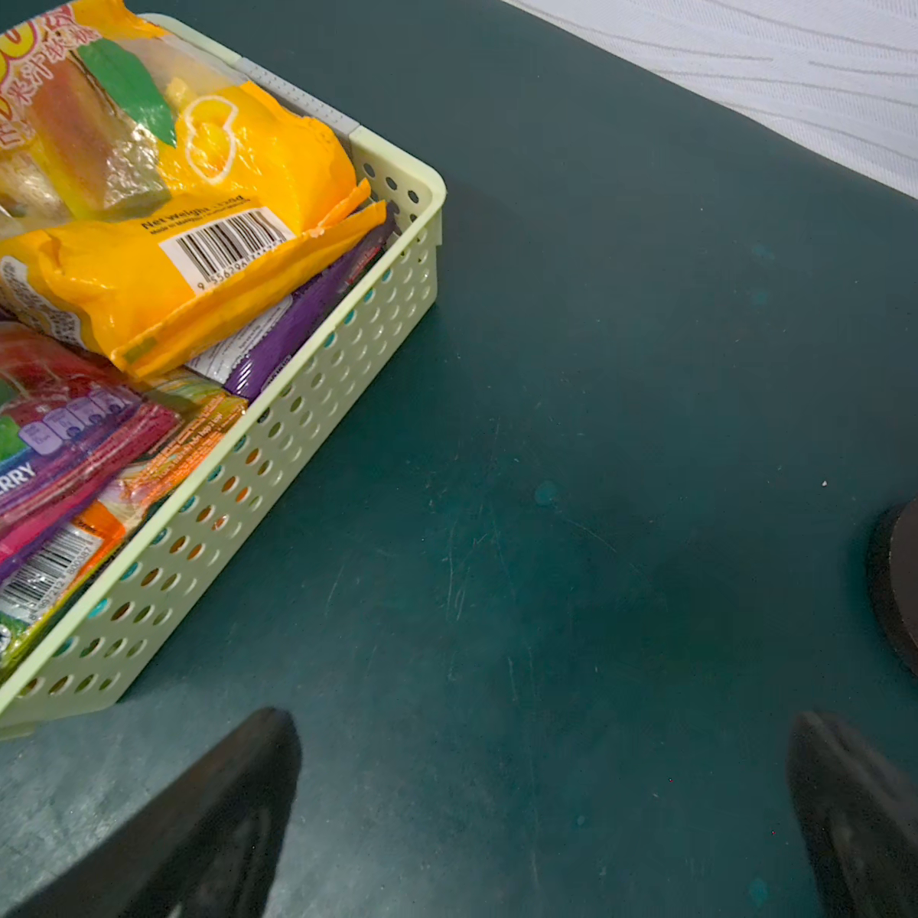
| left or right the orange bag at (229, 159) | left |
| the basket at (261, 476) offset left or right | 5.4 inches left |
| fingertip plane to the basket at (261, 476) | 6.2 inches |
| estimated depth of the orange bag at (229, 159) | 8.6 inches |
